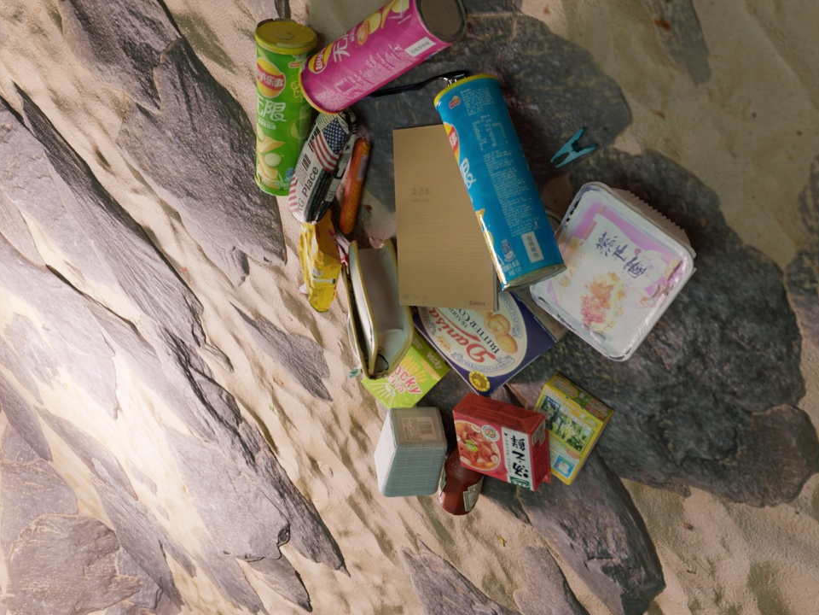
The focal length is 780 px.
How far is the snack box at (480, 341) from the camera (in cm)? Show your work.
Opposite edges: (414, 308), (493, 393)
Actual span across the line of sight ≈ 14.4 cm
Span in the image = sqrt((493 - 414)^2 + (393 - 308)^2) = 116 px
Distance = focal length * actual span / span in the image = 780 * 14.4 / 116 = 96.8 cm
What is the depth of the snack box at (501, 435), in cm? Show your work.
Opposite edges: (457, 445), (549, 445)
Actual span across the line of sight ≈ 12.0 cm
Span in the image = 549 - 457 = 92 px
Distance = focal length * actual span / span in the image = 780 * 12.0 / 92 = 101.7 cm
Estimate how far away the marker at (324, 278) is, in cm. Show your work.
Opposite edges: (320, 250), (320, 300)
Actual span across the line of sight ≈ 7.3 cm
Span in the image = 300 - 250 = 50 px
Distance = focal length * actual span / span in the image = 780 * 7.3 / 50 = 113.9 cm
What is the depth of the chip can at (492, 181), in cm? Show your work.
Opposite edges: (462, 78), (536, 282)
Actual span across the line of sight ≈ 22.1 cm
Span in the image = sqrt((536 - 462)^2 + (282 - 78)^2) = 217 px
Distance = focal length * actual span / span in the image = 780 * 22.1 / 217 = 79.4 cm
